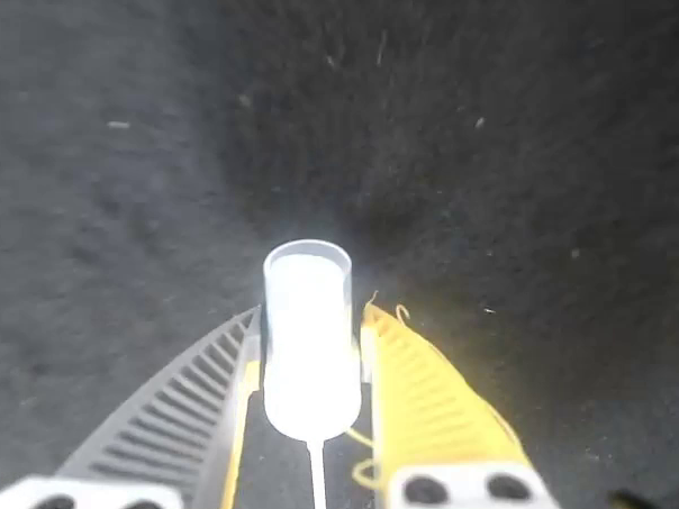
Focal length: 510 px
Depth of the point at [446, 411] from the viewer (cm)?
Its depth is about 9.5 cm.
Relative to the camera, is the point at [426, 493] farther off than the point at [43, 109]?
No.
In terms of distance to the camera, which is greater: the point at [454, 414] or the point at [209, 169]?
The point at [209, 169] lies farther out.
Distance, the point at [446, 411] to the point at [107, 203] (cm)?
Somewhere around 9.9 cm.
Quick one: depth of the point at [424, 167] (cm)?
Estimated at 13.6 cm.
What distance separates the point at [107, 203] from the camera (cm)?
The point at [107, 203] sits about 13.4 cm away.
